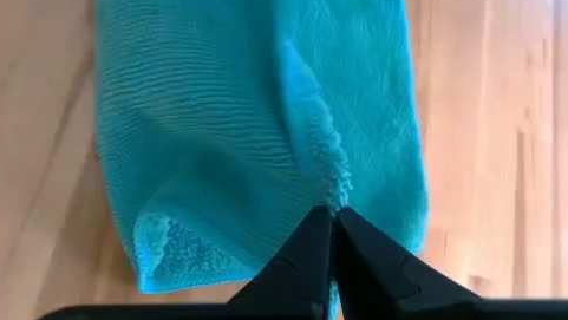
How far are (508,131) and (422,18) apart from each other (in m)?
0.108

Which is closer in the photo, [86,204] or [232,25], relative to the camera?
[86,204]

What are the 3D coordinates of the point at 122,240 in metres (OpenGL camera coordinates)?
(-0.062, -0.031, -0.148)

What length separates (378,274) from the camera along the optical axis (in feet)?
0.217

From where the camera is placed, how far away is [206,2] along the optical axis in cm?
18.9

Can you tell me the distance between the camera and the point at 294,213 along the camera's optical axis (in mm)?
155

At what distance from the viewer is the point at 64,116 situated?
0.499 ft

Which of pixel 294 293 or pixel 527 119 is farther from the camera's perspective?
pixel 527 119

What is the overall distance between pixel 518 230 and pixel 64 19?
30.0 cm

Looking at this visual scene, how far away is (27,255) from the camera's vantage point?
0.140 meters

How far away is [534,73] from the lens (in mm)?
307

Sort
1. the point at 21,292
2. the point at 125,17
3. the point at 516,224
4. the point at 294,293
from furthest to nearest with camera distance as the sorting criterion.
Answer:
the point at 516,224, the point at 125,17, the point at 21,292, the point at 294,293

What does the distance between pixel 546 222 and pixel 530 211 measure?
19 millimetres

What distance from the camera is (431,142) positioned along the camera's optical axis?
24.1cm

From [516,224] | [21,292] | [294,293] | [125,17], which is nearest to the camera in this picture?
[294,293]

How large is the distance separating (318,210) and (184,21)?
124 millimetres

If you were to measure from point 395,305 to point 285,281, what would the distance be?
0.72 inches

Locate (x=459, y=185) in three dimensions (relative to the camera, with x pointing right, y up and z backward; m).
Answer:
(0.115, -0.017, -0.247)

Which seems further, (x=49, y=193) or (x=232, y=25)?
(x=232, y=25)

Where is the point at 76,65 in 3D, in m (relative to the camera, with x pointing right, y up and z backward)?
(-0.084, 0.038, -0.156)

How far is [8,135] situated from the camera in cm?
14.3

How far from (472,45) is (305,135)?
18.7 centimetres

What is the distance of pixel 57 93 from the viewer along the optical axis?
152 mm
